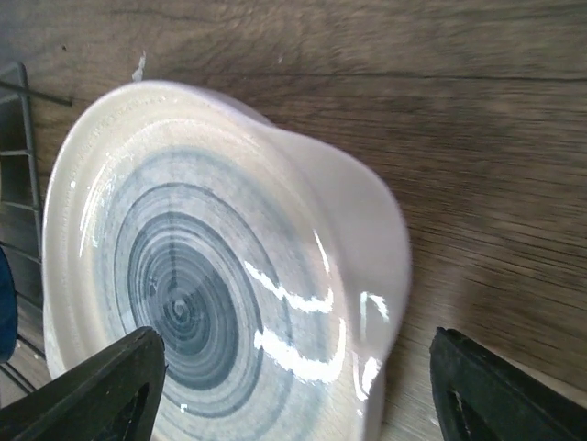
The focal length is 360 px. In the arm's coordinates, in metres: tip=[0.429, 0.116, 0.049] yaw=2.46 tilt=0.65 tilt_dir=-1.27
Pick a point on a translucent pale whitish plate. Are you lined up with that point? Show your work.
Translucent pale whitish plate: at (215, 227)
Going straight down, the gripper lands at: (340, 319)
Error right in the picture ≈ -0.055 m
Error up in the picture ≈ 0.027 m
Picture right, in the arm's axes = (cos(yaw), sin(yaw)) = (cos(2.46), sin(2.46)) = (-0.777, 0.630)
Picture up, in the arm's axes = (-sin(yaw), cos(yaw)) = (-0.630, -0.777)
Move = error right × picture right + error up × picture up = -0.055 × (-0.777, 0.630) + 0.027 × (-0.630, -0.777) = (0.026, -0.056) m
Goal = tip + move = (0.429, 0.116) + (0.026, -0.056) = (0.455, 0.060) m
Length of the move = √(0.026² + (-0.056)²) = 0.062 m
Lined up (within 0.02 m)? 0.062 ≥ 0.02, so no
